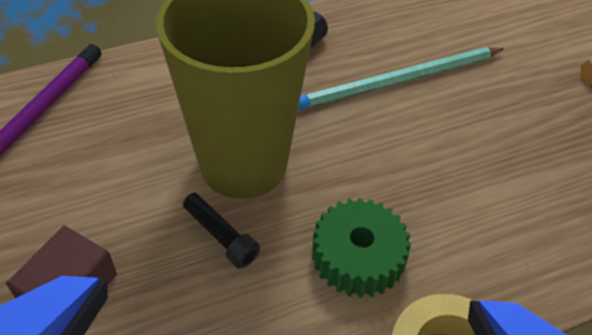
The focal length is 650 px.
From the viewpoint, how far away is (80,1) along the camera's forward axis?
43.9cm

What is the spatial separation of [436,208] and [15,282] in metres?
0.20

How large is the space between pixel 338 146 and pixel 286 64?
0.11m

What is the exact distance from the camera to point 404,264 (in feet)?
0.98

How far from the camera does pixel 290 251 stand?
31.8 centimetres

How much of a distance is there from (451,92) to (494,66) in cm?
3.9

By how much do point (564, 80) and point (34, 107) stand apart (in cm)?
31.6

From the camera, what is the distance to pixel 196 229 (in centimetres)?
32.5

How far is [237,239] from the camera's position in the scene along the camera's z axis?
304 millimetres

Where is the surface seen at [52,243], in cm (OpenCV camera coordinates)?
(-11.0, 3.4, 29.1)

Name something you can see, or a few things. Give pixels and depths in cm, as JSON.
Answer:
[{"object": "pen", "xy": [15, 128], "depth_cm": 35.2}, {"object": "bolt", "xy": [223, 232], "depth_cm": 31.1}, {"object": "gear", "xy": [354, 261], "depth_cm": 29.7}, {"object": "pencil", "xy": [395, 77], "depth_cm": 38.9}, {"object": "block", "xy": [63, 262], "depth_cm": 28.6}]

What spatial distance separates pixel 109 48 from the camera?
41.0 cm

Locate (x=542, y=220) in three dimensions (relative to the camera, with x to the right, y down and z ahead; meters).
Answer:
(0.126, 0.027, 0.334)

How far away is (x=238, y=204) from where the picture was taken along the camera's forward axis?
13.20 inches

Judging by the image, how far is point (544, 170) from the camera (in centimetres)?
35.6
